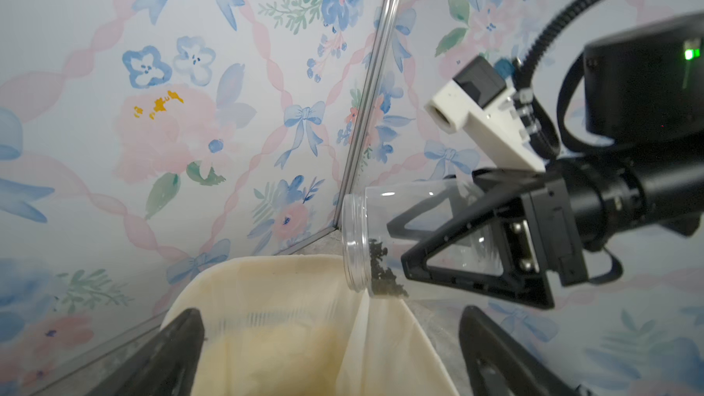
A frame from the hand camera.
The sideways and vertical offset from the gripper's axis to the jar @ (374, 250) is 31 millimetres right and 46 millimetres down.
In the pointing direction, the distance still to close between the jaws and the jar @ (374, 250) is 82 millimetres.
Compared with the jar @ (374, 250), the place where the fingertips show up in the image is lower.
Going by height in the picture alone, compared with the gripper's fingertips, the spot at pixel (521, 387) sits lower.
